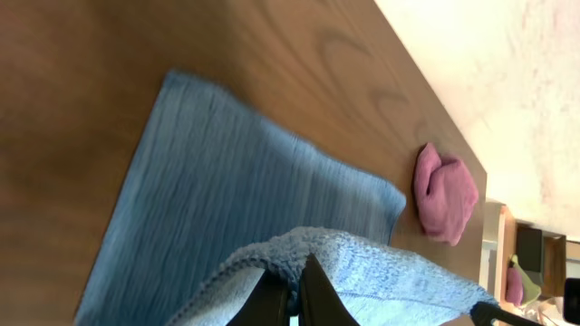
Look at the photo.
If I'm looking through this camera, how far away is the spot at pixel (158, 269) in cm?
15.9
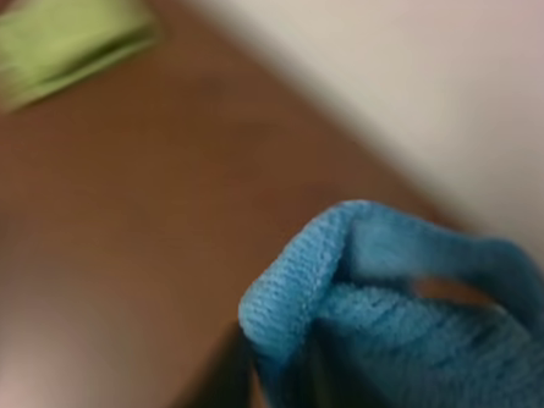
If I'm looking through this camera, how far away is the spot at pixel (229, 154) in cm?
46.2
